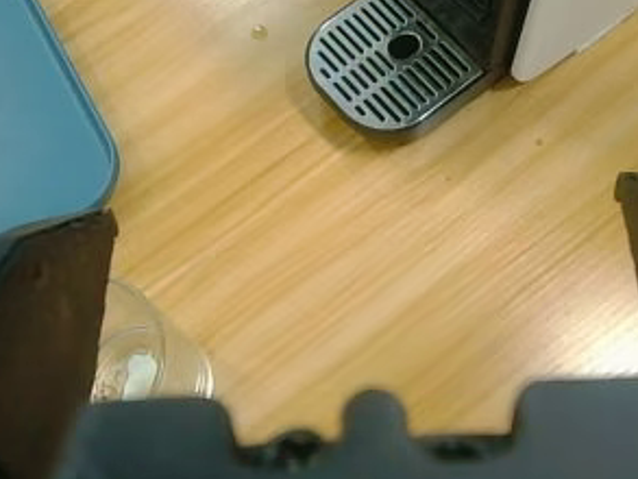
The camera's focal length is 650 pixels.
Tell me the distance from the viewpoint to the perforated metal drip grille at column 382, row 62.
I'd say 355 mm.
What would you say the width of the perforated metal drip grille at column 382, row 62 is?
I'd say 80 mm.
